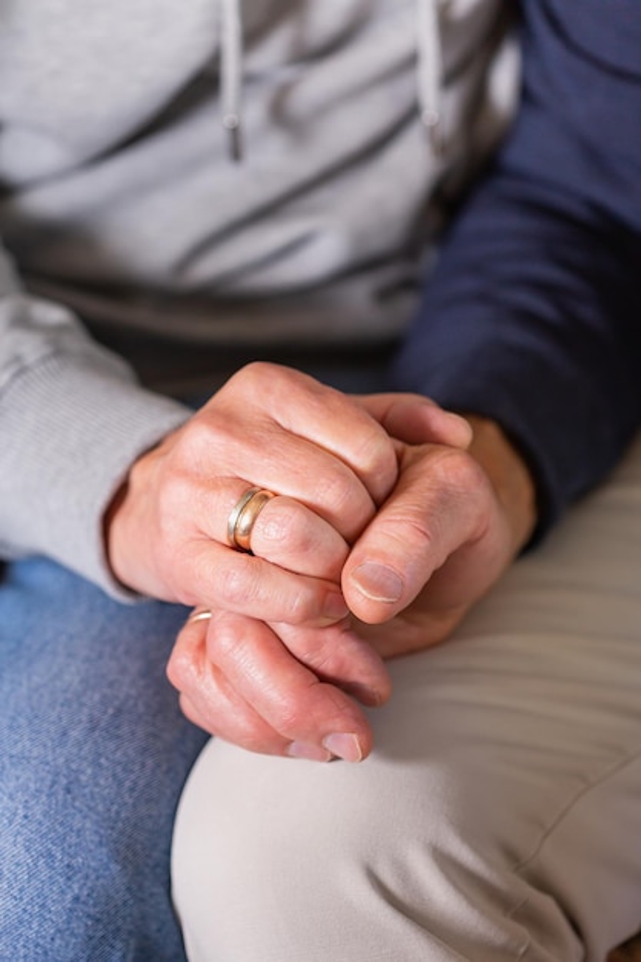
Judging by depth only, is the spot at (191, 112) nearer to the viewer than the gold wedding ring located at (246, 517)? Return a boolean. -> False
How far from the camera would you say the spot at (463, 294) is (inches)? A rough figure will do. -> 27 inches
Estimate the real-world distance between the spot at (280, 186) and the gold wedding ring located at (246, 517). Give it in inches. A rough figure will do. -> 10 inches
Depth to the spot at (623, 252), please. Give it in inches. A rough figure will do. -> 27 inches
